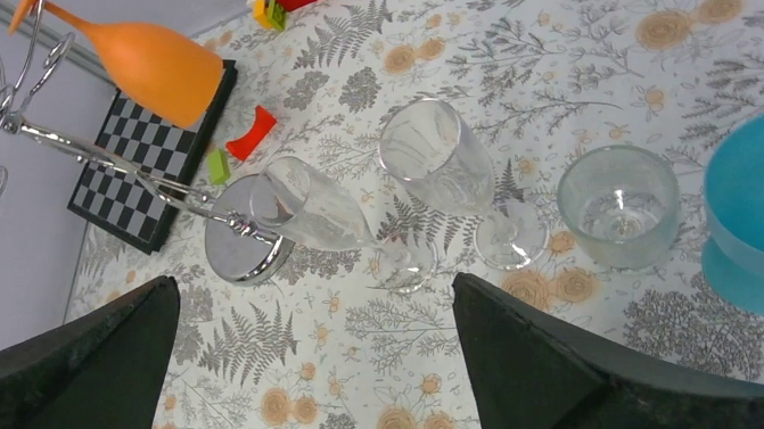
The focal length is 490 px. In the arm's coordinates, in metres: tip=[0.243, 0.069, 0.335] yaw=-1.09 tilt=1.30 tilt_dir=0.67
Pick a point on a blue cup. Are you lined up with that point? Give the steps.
Blue cup: pixel (750, 172)
Going straight down, the gripper lands at: (552, 360)
Offset right in the image ≈ 0.135 m
Offset up in the image ≈ 0.074 m
Image right, in the arm's axes = (cos(yaw), sin(yaw)) = (cos(-1.09), sin(-1.09)) = (0.462, -0.887)
Image up, in the arm's axes = (-sin(yaw), cos(yaw)) = (0.887, 0.462)
Move = offset right * image right + offset up * image up = 0.135 * (0.462, -0.887) + 0.074 * (0.887, 0.462) = (0.128, -0.086) m
New position = tip + move = (0.243, 0.069) + (0.128, -0.086) = (0.371, -0.017) m
Distance to move = sqrt(0.128^2 + (-0.086)^2) = 0.154 m
Lined up (within 0.02 m)? 0.154 >= 0.02, so no
